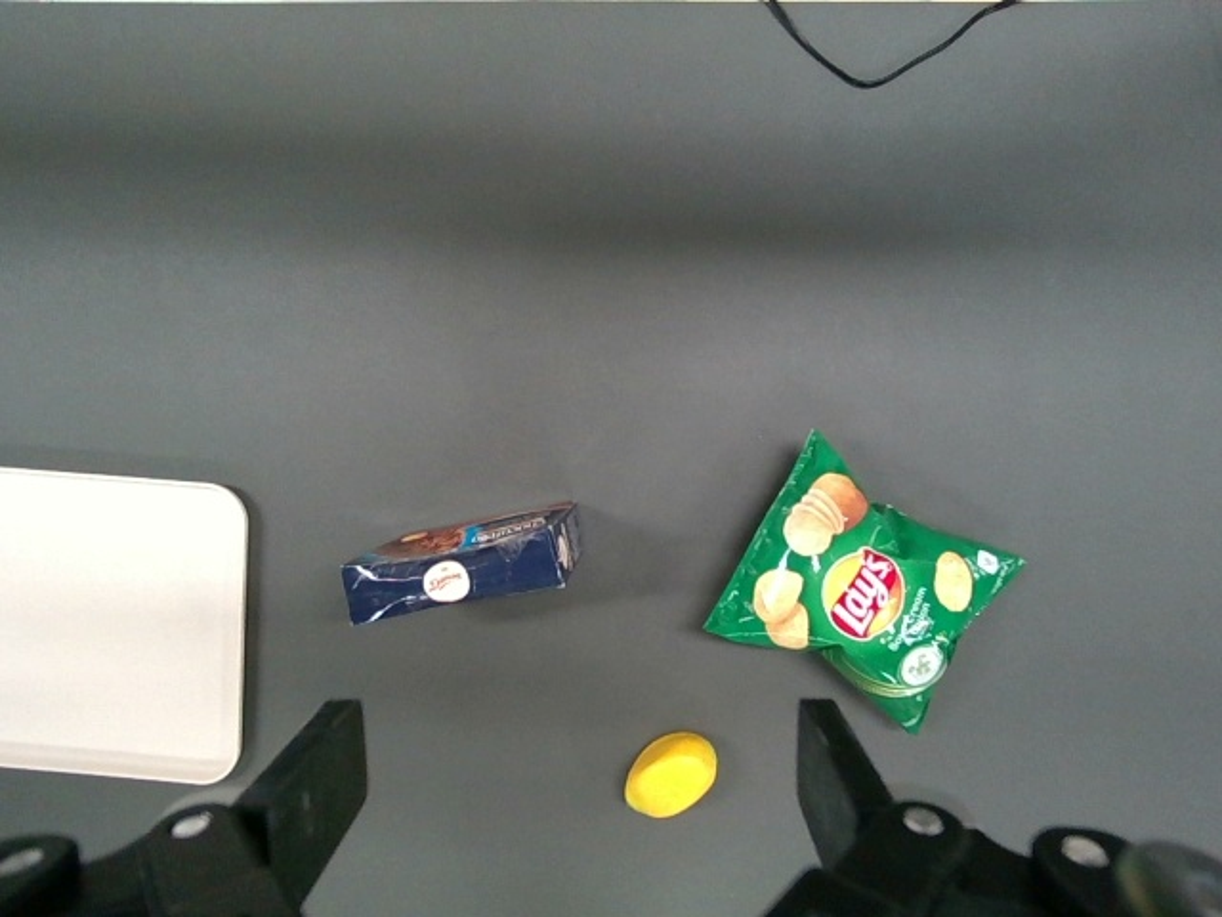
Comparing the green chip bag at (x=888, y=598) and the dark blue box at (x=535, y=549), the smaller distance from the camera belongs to the dark blue box.
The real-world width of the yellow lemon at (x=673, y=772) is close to 7.7 centimetres.
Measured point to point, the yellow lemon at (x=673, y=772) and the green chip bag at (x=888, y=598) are 21.2 centimetres apart.
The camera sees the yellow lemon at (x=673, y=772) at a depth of 58.6 centimetres.
